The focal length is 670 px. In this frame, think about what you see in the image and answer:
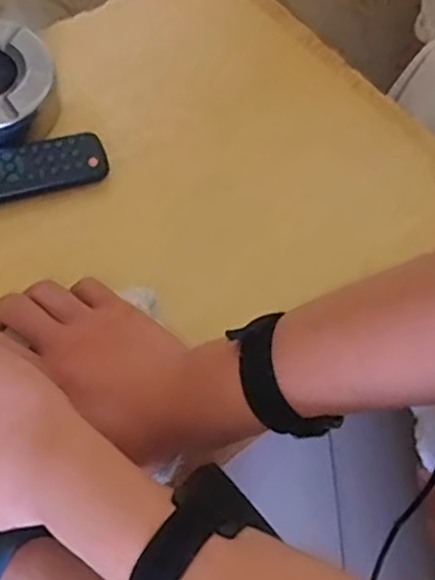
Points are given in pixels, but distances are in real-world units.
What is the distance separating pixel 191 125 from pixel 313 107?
0.105 metres

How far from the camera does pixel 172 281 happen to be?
21.38 inches

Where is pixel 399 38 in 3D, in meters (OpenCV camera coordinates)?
(0.239, -0.330, 0.890)

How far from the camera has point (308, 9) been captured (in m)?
0.854

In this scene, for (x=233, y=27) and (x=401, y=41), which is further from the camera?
(x=401, y=41)

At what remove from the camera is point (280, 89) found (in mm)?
572

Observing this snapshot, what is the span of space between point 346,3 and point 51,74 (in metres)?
0.475

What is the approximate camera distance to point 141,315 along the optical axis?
43.0 centimetres

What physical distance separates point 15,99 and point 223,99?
16.8 centimetres

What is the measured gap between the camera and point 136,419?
1.282ft

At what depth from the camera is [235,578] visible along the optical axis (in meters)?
0.283

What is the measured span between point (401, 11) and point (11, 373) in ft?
2.353

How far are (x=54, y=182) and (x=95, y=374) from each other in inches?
6.94

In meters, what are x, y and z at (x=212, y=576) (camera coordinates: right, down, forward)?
(-0.002, 0.122, 0.286)

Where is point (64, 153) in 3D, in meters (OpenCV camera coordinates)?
(-0.116, -0.103, 0.508)

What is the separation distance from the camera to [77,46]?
1.928 ft

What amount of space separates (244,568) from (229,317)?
27.5 cm

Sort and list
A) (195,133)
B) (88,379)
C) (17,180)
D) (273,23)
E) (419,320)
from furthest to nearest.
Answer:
(273,23), (195,133), (17,180), (88,379), (419,320)

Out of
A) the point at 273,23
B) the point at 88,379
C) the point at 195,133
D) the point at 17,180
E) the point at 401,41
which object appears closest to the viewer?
the point at 88,379

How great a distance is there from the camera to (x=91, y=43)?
593 mm

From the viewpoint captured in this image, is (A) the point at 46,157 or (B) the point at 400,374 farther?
(A) the point at 46,157

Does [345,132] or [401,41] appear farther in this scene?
[401,41]

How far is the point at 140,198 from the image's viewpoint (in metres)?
0.538
